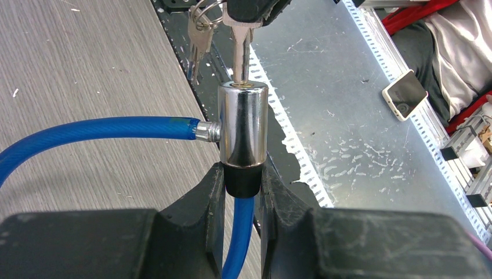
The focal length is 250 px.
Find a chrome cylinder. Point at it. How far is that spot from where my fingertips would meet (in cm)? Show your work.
Where the fingertips would meet: pixel (240, 171), depth ~ 14.9 cm
Chrome cylinder: pixel (243, 98), depth ~ 11.1 cm
Ahead = object depth - fingertip depth = 11.1 - 14.9 = -3.8 cm
Right of the fingertips ~ 0.2 cm
Down from the fingertips ~ -3.7 cm
Total distance = sqrt(ahead**2 + right**2 + down**2) = sqrt((-3.8)**2 + 0.2**2 + (-3.7)**2) = 5.3 cm
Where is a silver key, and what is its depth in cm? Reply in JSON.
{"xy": [200, 29], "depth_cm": 11.3}
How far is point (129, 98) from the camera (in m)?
0.29
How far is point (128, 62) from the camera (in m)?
0.31
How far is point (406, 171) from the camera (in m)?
0.49
